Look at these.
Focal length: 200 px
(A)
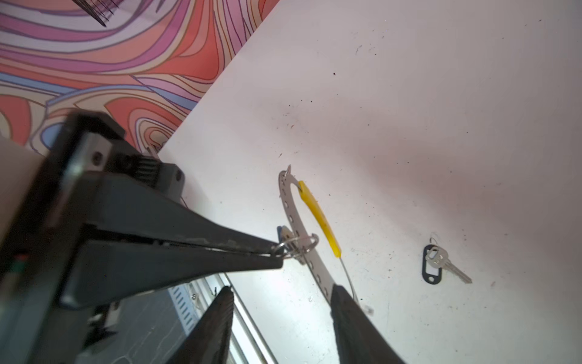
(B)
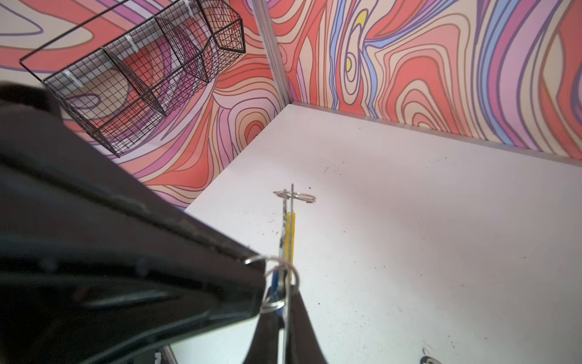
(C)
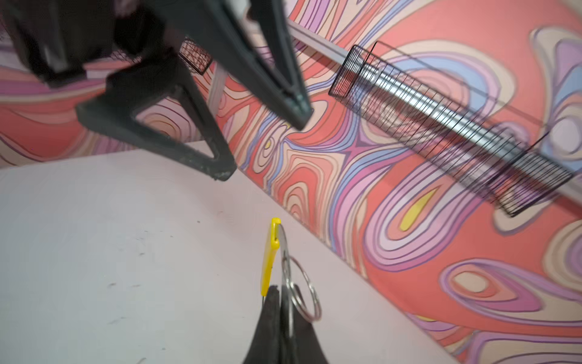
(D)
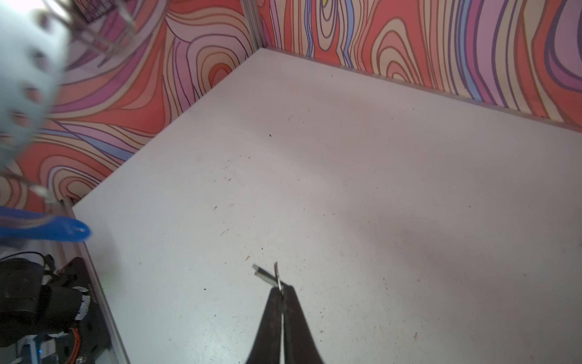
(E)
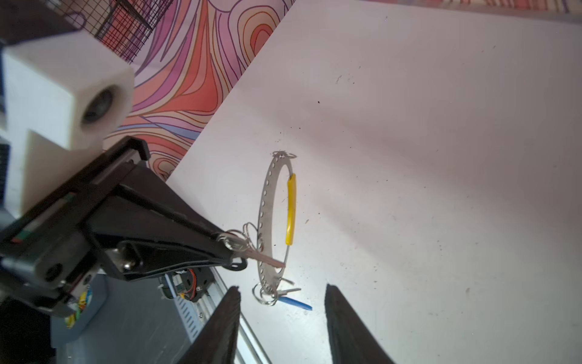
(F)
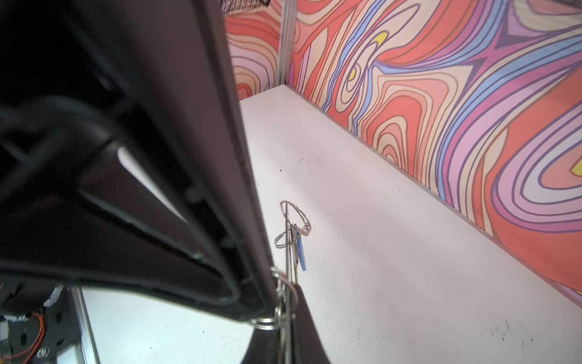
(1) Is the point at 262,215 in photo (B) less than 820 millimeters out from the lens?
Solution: Yes
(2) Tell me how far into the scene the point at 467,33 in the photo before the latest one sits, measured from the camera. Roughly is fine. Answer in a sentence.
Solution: The point at 467,33 in the photo before the latest one sits 380 millimeters from the camera.
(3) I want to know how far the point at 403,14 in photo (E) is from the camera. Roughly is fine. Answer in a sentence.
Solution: In camera coordinates, the point at 403,14 in photo (E) has a depth of 454 millimeters.
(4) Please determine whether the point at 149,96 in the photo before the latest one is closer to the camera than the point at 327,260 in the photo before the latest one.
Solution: No
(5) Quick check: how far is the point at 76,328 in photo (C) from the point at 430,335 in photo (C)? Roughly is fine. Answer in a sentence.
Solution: The distance of the point at 76,328 in photo (C) from the point at 430,335 in photo (C) is about 815 millimeters.
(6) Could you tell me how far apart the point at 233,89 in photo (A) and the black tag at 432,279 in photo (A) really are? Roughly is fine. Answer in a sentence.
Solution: The 3D distance between the point at 233,89 in photo (A) and the black tag at 432,279 in photo (A) comes to 558 millimeters.
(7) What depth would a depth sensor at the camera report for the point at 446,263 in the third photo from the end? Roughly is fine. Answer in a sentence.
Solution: The camera sees the point at 446,263 in the third photo from the end at a depth of 281 millimeters.
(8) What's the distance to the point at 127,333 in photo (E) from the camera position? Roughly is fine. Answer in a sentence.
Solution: The image puts the point at 127,333 in photo (E) at a depth of 520 millimeters.
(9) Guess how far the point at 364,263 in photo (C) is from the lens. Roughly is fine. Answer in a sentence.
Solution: Relative to the camera, the point at 364,263 in photo (C) sits at a depth of 650 millimeters.
